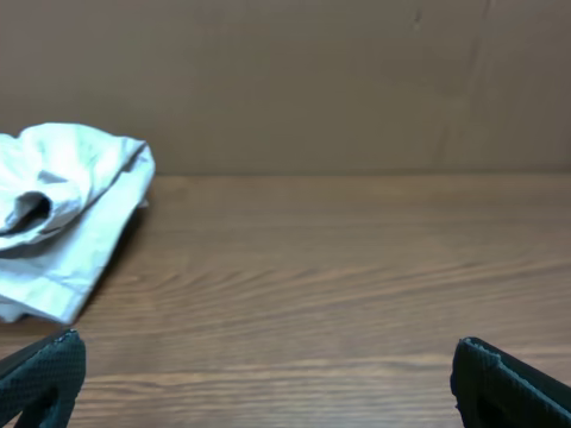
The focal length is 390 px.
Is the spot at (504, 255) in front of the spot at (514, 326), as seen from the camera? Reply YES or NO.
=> NO
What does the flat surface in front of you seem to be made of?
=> Wood or wood-look material
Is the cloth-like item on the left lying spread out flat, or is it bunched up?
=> It is bunched up and loosely folded over itself.
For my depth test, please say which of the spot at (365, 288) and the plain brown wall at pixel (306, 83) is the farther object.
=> the plain brown wall at pixel (306, 83)
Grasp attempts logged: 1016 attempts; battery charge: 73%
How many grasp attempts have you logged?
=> 1016 attempts
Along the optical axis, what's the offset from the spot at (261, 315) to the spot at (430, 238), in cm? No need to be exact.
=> 13 centimetres
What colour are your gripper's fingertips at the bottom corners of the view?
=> Black
